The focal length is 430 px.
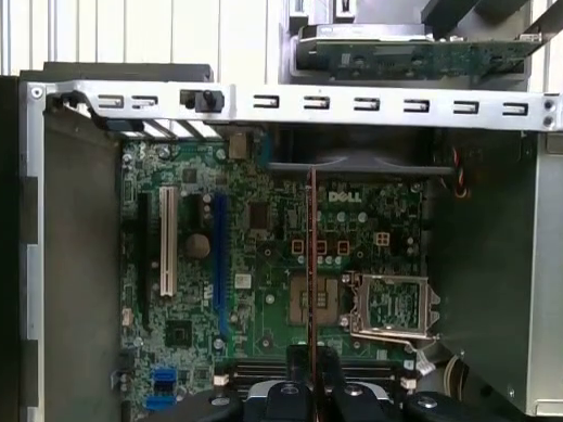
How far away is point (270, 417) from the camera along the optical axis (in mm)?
99

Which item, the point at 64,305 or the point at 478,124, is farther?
the point at 64,305

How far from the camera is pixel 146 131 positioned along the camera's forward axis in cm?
33.4

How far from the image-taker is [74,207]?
28.1 cm

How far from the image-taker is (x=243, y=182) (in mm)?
350

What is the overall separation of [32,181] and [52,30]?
22.4 centimetres

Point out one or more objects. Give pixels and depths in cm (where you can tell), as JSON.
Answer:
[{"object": "processor socket", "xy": [389, 304], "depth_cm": 35.0}, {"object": "ram", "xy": [310, 256]}]

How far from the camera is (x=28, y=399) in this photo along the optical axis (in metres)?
0.199

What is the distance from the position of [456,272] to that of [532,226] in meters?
0.098

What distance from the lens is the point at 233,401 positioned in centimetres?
10.7

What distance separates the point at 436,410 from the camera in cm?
10.4

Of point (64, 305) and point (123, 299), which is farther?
point (123, 299)

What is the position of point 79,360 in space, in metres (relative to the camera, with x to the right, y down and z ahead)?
(-0.138, 0.102, 0.287)

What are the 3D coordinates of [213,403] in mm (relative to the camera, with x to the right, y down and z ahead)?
(-17, 49, 107)

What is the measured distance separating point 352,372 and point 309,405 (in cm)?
25.3

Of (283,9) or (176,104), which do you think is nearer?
(176,104)

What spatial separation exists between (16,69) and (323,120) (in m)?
0.303

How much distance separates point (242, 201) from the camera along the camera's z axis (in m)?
0.350
